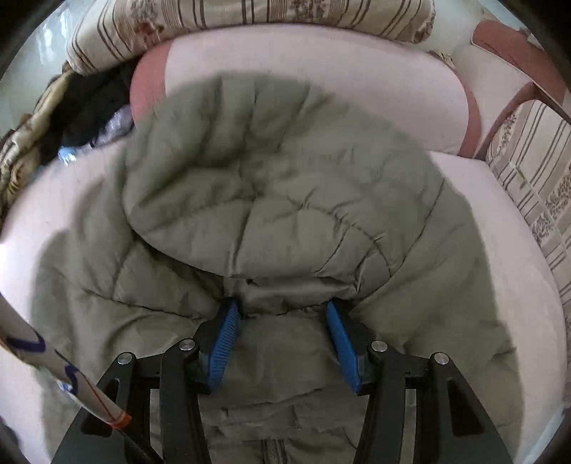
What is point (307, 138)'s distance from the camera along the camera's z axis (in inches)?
5.32

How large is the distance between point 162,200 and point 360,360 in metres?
0.111

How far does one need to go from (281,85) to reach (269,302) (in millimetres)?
144

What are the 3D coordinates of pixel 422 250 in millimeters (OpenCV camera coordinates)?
(83, 3, 111)

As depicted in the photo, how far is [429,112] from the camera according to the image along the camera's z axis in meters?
0.306

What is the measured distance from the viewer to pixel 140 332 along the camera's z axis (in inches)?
3.62

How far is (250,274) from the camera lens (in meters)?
0.101

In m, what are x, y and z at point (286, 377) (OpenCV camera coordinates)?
(0.002, 0.062, 0.090)

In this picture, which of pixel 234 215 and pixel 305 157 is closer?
pixel 234 215

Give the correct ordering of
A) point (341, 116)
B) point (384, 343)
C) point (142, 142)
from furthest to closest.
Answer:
point (341, 116), point (142, 142), point (384, 343)

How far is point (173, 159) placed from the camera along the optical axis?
3.91 inches

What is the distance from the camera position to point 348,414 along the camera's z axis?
0.272ft

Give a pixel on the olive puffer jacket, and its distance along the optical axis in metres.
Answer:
(278, 200), 0.118 metres

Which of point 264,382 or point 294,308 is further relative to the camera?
point 294,308

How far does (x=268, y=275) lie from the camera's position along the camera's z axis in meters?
0.103

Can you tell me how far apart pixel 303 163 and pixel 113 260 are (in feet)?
0.404

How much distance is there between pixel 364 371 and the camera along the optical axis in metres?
0.064

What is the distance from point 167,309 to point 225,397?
0.184 ft
